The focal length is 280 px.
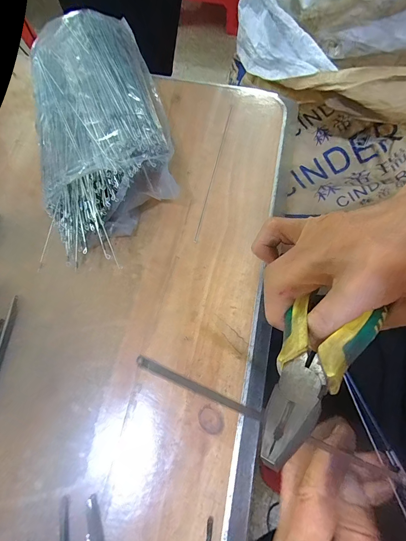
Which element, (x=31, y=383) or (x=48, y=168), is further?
(x=48, y=168)

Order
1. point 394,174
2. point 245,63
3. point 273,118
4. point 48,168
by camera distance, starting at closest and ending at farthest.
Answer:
point 48,168, point 273,118, point 245,63, point 394,174

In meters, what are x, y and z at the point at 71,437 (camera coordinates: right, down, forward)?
(-0.100, 0.126, 0.212)

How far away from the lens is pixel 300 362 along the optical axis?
149 millimetres

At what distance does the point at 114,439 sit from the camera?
21.2 centimetres

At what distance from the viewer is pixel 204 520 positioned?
0.195 meters

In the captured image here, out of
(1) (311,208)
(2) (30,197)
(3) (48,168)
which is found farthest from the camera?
(1) (311,208)

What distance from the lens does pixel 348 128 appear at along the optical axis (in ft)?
1.425

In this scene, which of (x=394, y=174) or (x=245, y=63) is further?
(x=394, y=174)

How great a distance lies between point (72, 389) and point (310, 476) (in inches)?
6.95

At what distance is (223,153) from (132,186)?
111 mm

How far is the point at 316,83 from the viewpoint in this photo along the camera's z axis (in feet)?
1.081

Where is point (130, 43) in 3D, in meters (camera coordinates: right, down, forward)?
(-0.077, -0.243, 0.309)

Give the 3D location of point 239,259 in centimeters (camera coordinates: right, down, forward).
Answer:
(3.3, -1.0, 25.8)

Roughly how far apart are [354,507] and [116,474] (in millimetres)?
157

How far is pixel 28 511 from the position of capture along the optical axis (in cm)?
19.6

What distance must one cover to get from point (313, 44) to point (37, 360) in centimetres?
43.7

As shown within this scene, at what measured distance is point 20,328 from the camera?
23.7 cm

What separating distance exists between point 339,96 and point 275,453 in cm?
37.4

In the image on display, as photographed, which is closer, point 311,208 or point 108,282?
point 108,282

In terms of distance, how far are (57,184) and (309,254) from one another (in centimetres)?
21.2

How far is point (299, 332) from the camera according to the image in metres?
0.160

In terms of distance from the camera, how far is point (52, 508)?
19.7 cm
